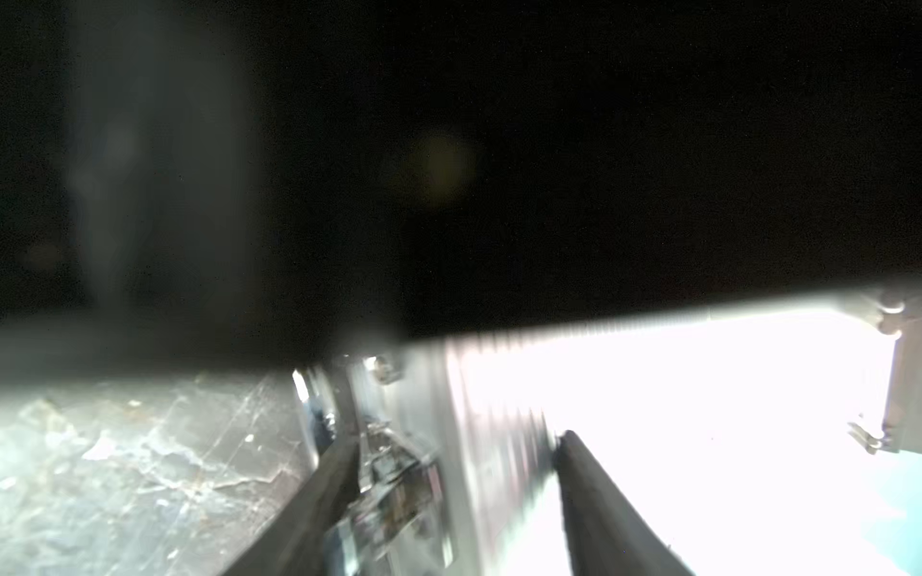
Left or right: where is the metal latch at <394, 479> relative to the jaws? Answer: The answer is left.
